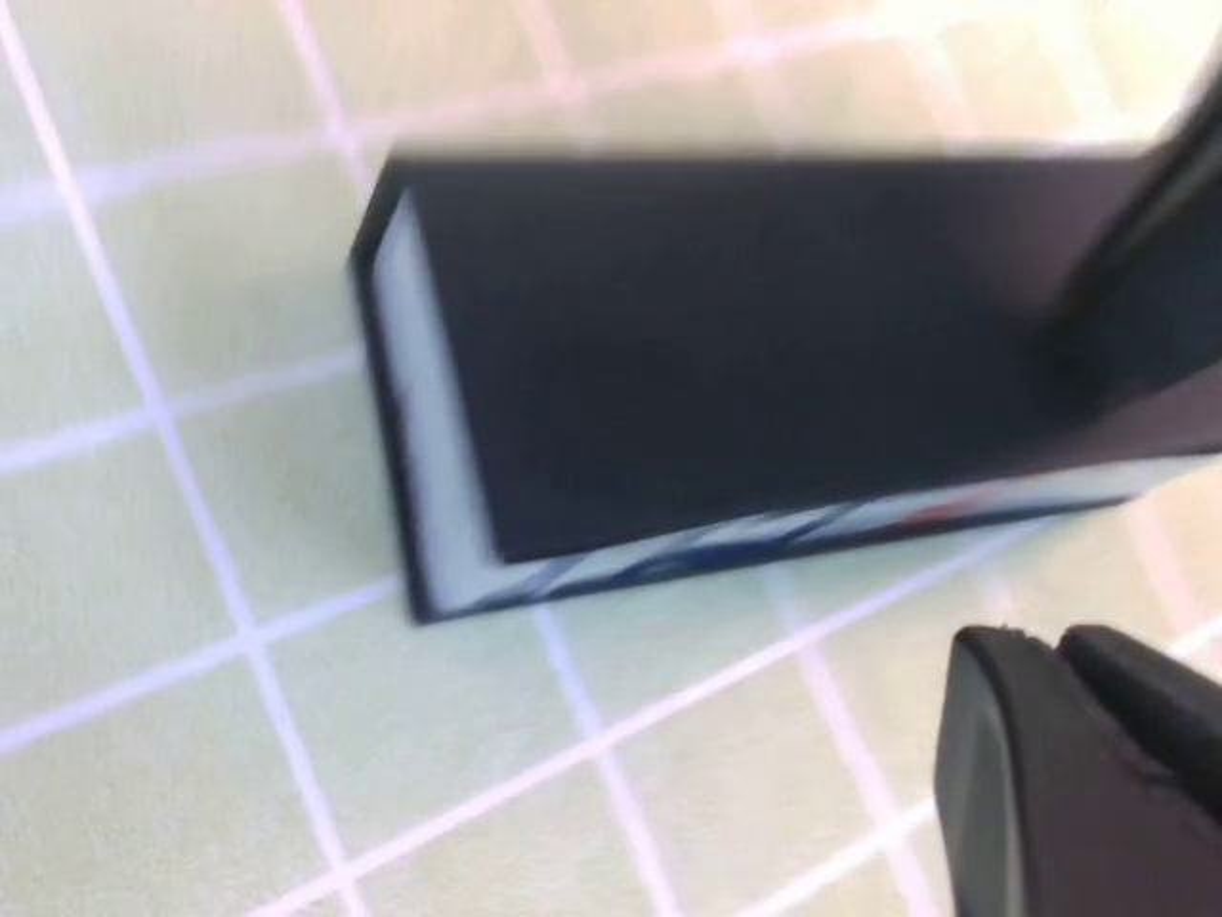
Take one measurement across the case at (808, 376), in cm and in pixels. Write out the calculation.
Actual size ≈ 7.1 cm
Opposite edges: (785, 156), (827, 548)
Size in pixels = √((827 − 785)² + (548 − 156)²) = 394 px
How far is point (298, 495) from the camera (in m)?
0.194
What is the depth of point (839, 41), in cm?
26.2
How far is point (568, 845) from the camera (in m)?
0.193
